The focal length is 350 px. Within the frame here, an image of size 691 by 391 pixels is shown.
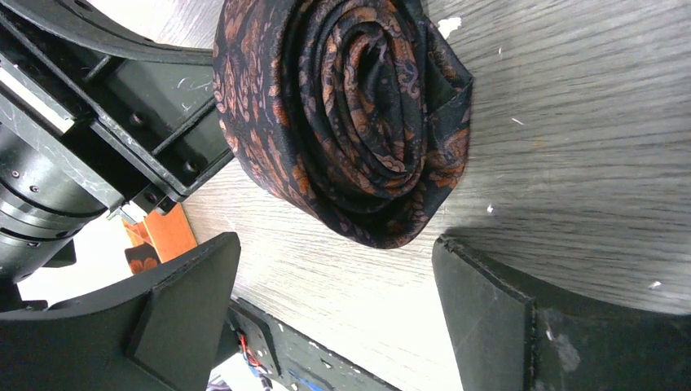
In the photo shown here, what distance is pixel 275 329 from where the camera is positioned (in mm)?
355

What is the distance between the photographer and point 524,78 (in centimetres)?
10.1

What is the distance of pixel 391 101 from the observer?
0.379 feet

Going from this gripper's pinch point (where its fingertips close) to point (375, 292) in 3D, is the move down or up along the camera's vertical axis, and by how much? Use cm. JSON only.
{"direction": "down", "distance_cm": 3.5}

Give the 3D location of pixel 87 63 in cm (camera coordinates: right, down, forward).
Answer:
(-10.7, -5.7, 14.7)

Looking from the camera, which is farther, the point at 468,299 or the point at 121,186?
the point at 121,186

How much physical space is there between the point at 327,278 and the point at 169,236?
0.295m

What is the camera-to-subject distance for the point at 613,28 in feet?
0.271

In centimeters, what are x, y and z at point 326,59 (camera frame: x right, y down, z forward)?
(-0.4, -4.1, 10.3)

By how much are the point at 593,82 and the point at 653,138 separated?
0.064ft

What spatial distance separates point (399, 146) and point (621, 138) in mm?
60

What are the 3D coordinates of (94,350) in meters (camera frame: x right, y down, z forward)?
(-0.045, 0.027, 0.063)

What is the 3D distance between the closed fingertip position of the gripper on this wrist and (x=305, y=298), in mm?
136

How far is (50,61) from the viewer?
0.135 meters

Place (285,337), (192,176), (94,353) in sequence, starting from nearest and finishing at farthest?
(94,353), (192,176), (285,337)

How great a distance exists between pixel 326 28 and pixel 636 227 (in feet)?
0.335

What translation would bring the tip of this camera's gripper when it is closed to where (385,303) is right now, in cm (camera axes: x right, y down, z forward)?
(2.7, 4.0, 4.7)

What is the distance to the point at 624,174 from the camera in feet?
0.302

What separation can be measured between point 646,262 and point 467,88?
0.071m

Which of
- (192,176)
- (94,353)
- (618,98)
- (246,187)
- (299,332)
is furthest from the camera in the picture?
(299,332)

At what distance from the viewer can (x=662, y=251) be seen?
0.092 meters

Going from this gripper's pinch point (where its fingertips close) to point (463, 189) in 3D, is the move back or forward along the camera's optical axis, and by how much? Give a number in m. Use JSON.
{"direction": "back", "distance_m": 0.019}

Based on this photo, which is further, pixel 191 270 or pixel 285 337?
pixel 285 337

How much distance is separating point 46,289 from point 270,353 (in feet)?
1.507

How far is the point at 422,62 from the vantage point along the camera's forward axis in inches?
4.46

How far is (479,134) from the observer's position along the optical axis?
117 millimetres

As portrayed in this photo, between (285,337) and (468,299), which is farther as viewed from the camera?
(285,337)
